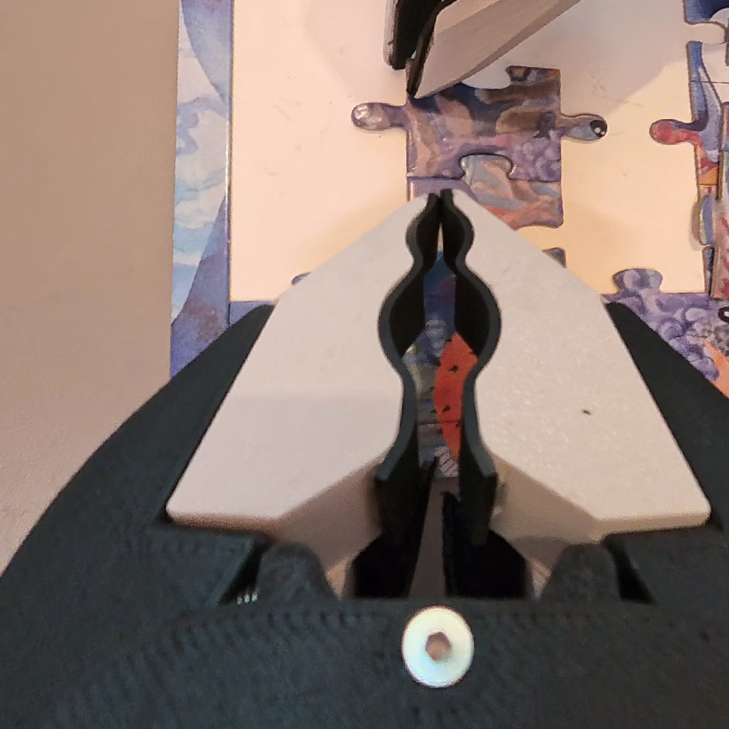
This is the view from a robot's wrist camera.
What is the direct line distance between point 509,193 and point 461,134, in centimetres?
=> 2.2 centimetres
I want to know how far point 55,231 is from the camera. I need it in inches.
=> 5.8 inches
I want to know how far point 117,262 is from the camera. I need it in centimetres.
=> 14.9 centimetres
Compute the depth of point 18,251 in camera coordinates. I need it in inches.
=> 5.8 inches
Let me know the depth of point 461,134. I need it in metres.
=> 0.152 metres
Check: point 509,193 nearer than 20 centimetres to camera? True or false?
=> True
